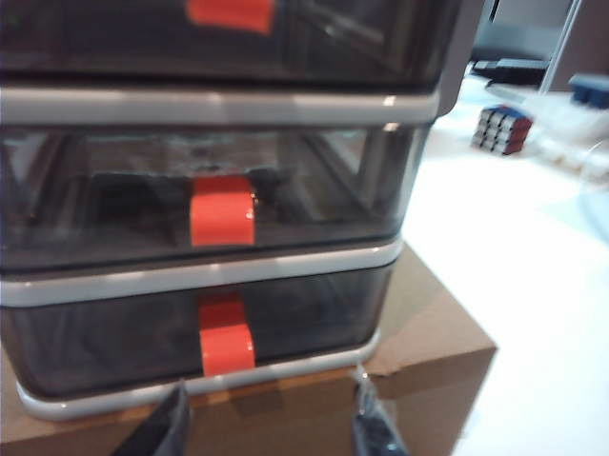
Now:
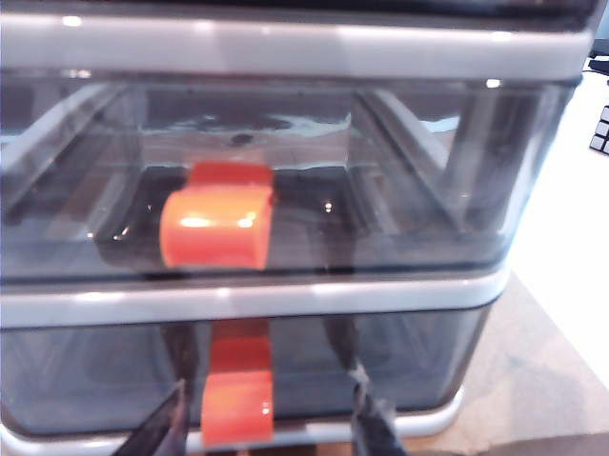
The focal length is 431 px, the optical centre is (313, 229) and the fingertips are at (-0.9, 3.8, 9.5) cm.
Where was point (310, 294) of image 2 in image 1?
[275, 264]
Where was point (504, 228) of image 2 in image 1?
[398, 212]
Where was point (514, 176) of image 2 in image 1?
[401, 180]
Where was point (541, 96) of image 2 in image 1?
[414, 131]
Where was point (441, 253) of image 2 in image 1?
[359, 231]
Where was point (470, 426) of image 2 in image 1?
[385, 355]
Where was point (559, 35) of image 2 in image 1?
[421, 97]
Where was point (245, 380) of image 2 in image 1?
[229, 331]
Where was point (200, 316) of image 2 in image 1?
[200, 284]
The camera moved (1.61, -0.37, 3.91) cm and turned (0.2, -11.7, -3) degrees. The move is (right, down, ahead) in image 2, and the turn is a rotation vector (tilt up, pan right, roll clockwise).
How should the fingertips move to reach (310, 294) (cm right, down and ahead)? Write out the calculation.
In image 1: (275, 264)
Lens distortion: small
With the camera's turn undone = (275, 264) rotated by (-0.2, 11.7, 3) degrees = (361, 266)
Disparity in x = 361 - 310 = 51 px
Pixels from centre = 361 - 313 = 48 px
Depth = (focal length * move right - pixels from centre * move ahead) / disparity = (431 * 1.61 - 48 * 3.91) / 51 = (693.91 - 187.68) / 51 = 506.23 / 51 = 9.9 cm
Right of the camera = (x - centre x) * depth / focal length = (310 - 313) * 9.9 / 431 = -0.1 cm
Down from the camera = (y - centre y) * depth / focal length = (294 - 229) * 9.9 / 431 = 1.5 cm
From the fingertips = (right, down, depth) - fingertips = (-0.1, 1.5, 9.9) - (-0.9, 3.8, 9.5) = (0.8, -2.3, 0.4) cm
Is that point where the fingertips would close? no
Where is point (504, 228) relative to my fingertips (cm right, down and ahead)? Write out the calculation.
In image 1: (398, 212)
Lens distortion: small
With the camera's turn undone = (398, 212) rotated by (-0.2, 11.7, 3) degrees = (495, 220)
Disparity in x = 495 - 504 = -9 px, too small to triangulate
Estimated depth ≈ 10.1 cm
Right of the camera = (x - centre x) * depth / focal length = (504 - 313) * 10.1 / 431 = 4.5 cm
Down from the camera = (y - centre y) * depth / focal length = (228 - 229) * 10.1 / 431 = 0.0 cm
From the fingertips = (right, down, depth) - fingertips = (4.5, 0.0, 10.1) - (-0.9, 3.8, 9.5) = (5.4, -3.8, 0.6) cm
Is that point where the fingertips would close? no
